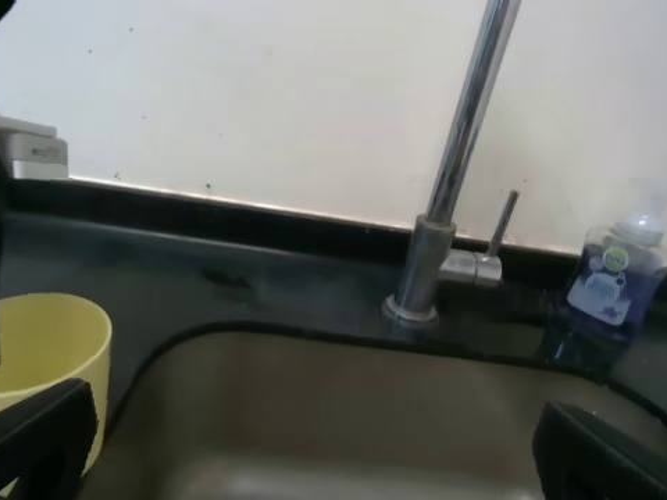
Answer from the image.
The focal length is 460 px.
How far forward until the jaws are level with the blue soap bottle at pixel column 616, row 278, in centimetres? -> 30.8
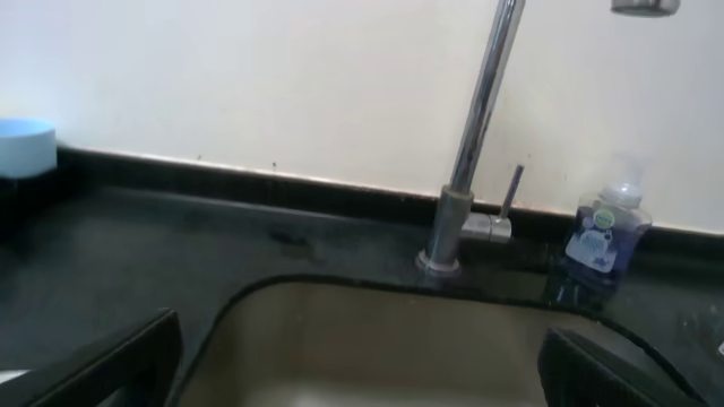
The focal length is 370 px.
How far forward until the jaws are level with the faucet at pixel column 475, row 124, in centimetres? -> 29.8
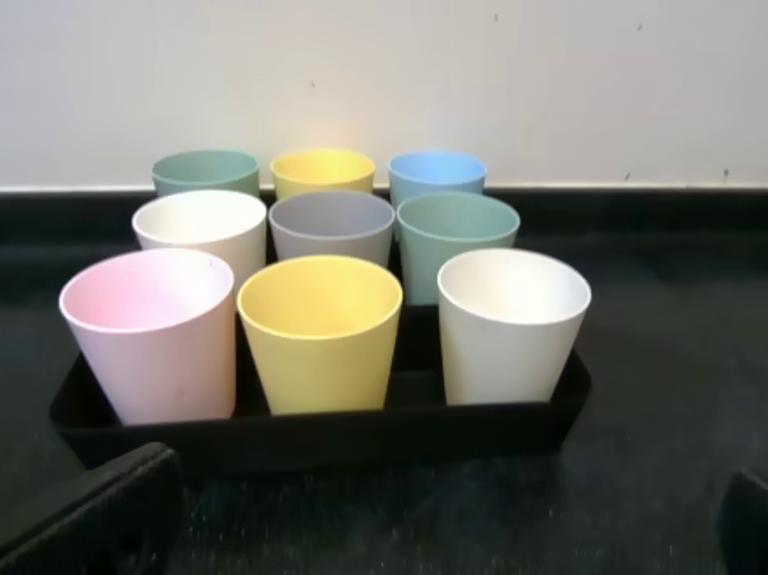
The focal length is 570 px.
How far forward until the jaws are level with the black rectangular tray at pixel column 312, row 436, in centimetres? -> 14.0
